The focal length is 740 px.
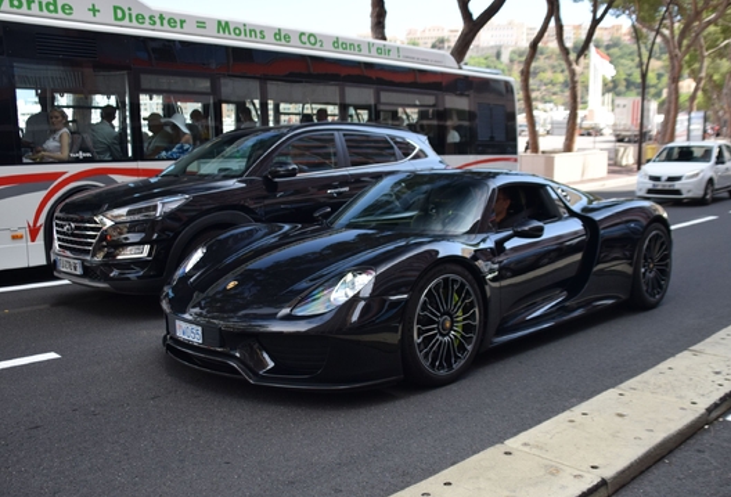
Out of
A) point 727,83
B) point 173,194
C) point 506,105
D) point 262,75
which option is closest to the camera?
point 173,194

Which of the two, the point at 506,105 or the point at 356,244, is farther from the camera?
the point at 506,105

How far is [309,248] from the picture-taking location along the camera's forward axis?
490 cm

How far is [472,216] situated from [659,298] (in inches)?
107

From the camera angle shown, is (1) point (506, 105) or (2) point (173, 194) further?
(1) point (506, 105)

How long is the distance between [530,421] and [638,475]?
29.0 inches

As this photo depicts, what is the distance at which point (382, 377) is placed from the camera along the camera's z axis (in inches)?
170

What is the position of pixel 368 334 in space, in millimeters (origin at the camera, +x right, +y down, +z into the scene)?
(20, 490, 4223)

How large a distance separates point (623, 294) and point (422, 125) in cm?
781

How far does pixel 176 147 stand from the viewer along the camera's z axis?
10072mm

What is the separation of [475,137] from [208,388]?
447 inches

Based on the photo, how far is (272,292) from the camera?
4381 mm

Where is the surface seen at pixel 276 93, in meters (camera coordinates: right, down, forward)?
(-1.34, -2.33, 11.18)

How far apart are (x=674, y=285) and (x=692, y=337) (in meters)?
2.28

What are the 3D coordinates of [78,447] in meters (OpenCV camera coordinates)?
(-1.45, 1.01, 3.74)

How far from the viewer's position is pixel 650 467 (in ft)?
11.8

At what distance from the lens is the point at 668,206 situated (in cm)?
1840

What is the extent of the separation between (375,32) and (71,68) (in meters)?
13.0

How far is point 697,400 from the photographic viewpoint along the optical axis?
14.0ft

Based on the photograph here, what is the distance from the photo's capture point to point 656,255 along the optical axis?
6853mm

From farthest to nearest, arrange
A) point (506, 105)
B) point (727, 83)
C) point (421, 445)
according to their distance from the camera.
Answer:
1. point (727, 83)
2. point (506, 105)
3. point (421, 445)

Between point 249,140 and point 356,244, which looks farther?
point 249,140

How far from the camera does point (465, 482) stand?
3246 millimetres
